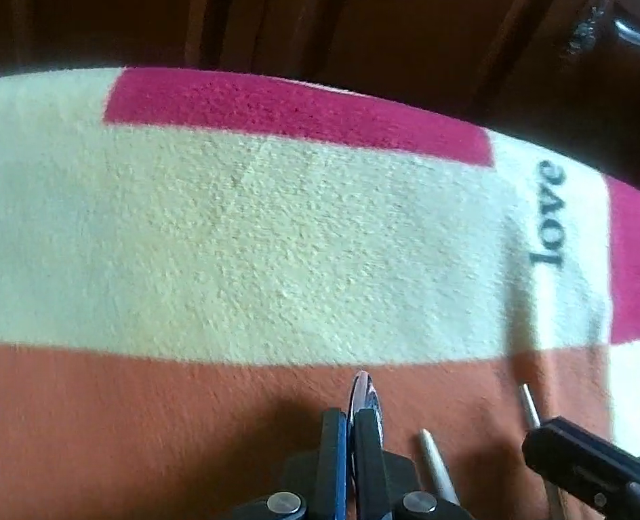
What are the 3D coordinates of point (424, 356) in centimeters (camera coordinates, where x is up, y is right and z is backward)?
(-3.7, 4.0, -15.4)

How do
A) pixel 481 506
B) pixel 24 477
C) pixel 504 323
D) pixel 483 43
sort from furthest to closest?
pixel 483 43 > pixel 504 323 > pixel 481 506 > pixel 24 477

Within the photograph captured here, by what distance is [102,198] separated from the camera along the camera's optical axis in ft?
0.447

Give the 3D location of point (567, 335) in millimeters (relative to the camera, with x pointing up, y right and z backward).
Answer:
(-32, 117, -170)

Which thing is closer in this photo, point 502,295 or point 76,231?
point 76,231

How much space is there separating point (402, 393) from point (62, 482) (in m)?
0.124

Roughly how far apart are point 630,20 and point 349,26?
428 millimetres

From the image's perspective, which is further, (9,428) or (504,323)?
(504,323)

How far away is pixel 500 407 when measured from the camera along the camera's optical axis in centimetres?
15.0

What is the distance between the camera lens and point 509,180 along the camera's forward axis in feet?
0.572

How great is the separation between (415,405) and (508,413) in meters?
0.043

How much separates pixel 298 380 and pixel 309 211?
6.0 cm

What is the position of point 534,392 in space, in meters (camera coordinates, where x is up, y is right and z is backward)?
(-0.055, 0.092, -0.156)

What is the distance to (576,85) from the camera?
53.1 centimetres

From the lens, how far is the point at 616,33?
0.446 m

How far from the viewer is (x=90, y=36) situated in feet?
1.447

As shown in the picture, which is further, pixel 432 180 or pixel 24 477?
pixel 432 180

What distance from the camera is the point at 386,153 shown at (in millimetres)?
162

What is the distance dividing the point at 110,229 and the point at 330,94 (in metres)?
0.099

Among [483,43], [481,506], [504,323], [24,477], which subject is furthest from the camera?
[483,43]

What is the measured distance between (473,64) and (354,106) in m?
0.470

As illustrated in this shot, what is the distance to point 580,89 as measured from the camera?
53.7 centimetres

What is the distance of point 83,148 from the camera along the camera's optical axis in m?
0.135
